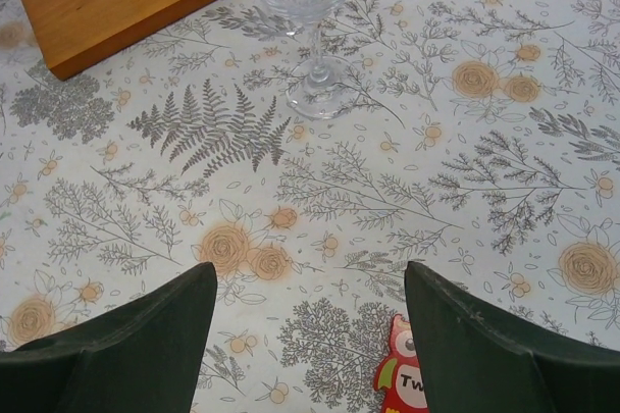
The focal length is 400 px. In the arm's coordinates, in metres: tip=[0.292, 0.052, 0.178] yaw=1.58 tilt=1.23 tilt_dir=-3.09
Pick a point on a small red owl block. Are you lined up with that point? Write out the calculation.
Small red owl block: at (398, 374)
Spot straight below the gripper: (336, 322)
Offset right in the picture ≈ 0.042 m
Offset up in the picture ≈ -0.036 m
Picture right, in the arm's axes = (cos(yaw), sin(yaw)) = (cos(1.58), sin(1.58)) = (-0.009, 1.000)
Picture up, in the arm's axes = (-sin(yaw), cos(yaw)) = (-1.000, -0.009)
Move = offset right × picture right + offset up × picture up = 0.042 × (-0.009, 1.000) + (-0.036) × (-1.000, -0.009) = (0.036, 0.042) m
Goal = tip + move = (0.292, 0.052) + (0.036, 0.042) = (0.328, 0.094) m
Length of the move = √(0.036² + 0.042²) = 0.055 m
Lined up (within 0.02 m)? 0.055 ≥ 0.02, so no
